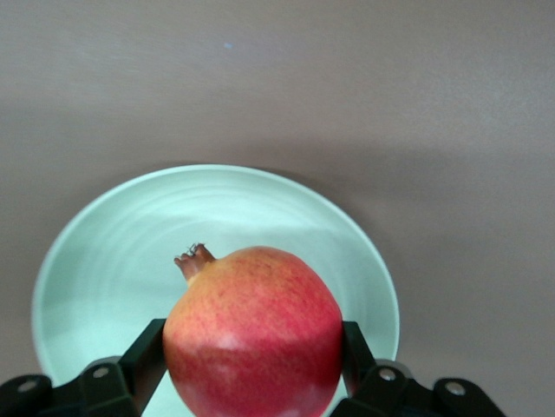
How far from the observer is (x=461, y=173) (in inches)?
8.54

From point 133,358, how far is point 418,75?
207mm

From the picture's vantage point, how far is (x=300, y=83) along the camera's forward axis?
0.654ft

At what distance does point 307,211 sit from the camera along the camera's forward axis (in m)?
0.20

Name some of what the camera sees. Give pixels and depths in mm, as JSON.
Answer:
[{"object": "red-and-yellow fruit", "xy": [252, 335], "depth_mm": 122}]

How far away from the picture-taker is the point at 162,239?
21.3 centimetres

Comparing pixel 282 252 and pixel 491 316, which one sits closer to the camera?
pixel 282 252

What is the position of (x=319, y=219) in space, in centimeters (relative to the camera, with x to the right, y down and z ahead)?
(2.4, 0.6, 20.3)

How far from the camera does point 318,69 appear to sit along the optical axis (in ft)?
0.65

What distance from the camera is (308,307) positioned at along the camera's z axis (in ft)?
0.44

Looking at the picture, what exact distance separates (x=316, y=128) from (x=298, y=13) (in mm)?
65

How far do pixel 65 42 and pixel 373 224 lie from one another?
0.21m

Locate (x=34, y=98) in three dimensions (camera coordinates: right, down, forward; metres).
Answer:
(-0.145, -0.066, 0.197)

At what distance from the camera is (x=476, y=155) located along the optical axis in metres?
0.21

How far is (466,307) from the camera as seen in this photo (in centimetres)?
24.3

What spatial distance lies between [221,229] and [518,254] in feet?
0.68

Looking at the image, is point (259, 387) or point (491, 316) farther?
point (491, 316)
